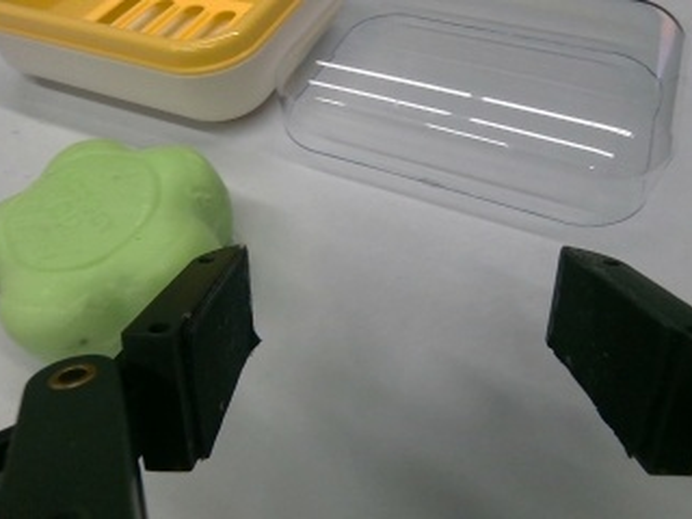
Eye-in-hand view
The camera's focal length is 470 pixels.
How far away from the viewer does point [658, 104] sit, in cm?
17 cm.

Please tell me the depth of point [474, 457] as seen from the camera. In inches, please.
4 in.

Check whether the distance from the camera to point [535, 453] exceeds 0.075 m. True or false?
True.

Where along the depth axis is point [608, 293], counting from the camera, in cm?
8 cm.

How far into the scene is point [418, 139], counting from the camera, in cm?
17 cm.

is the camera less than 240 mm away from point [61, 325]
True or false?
True.

